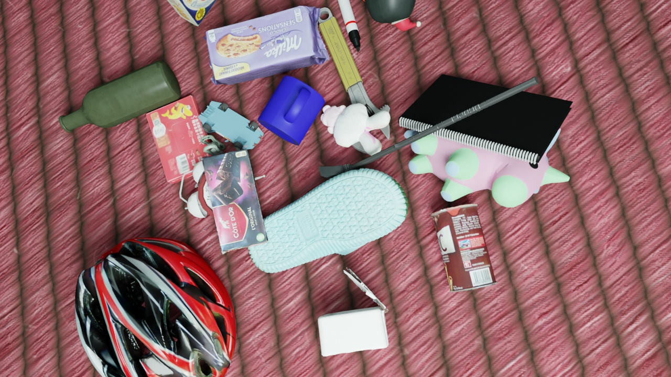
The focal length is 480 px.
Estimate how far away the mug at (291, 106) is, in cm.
77.1
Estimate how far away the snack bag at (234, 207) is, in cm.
75.2
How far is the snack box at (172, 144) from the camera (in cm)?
83.3
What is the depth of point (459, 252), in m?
0.685
